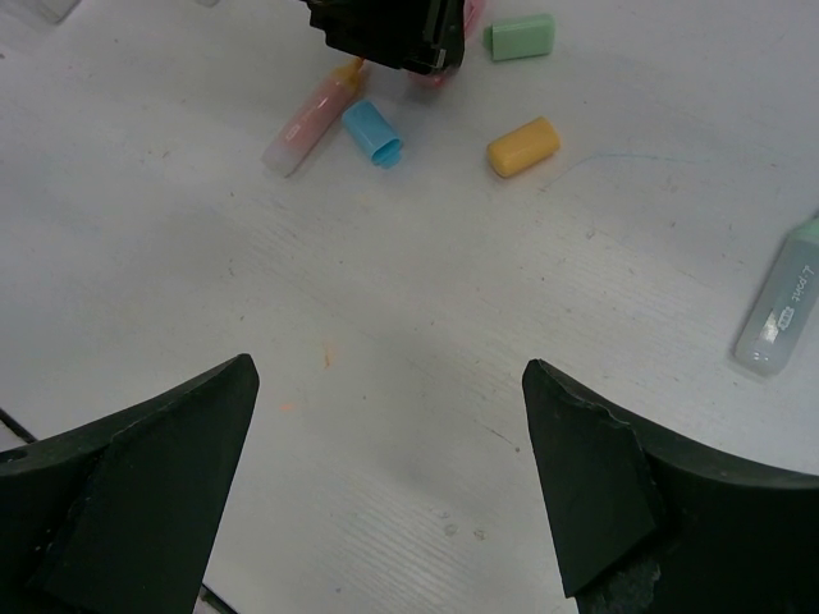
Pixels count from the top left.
What forward advance puts the fingertips level with the blue cap @ 362,120? Roughly is fine. Use a full sentence.
Answer:
Moving straight along its axis, the tool tip reaches the level of the blue cap @ 362,120 after 217 millimeters.
Say how far the tool tip is from the pink-orange highlighter @ 337,90. Roughly is fine. Use a full sentence.
Answer:
The gap between the jaw tips and the pink-orange highlighter @ 337,90 is about 256 millimeters.
Could you work out how far sideways the hand needs to shift to line up with the blue cap @ 362,120? Roughly is fine. Use a full sentence.
Answer:
Compared with the fingertips, the blue cap @ 362,120 sits off to the side by 25 millimeters left.
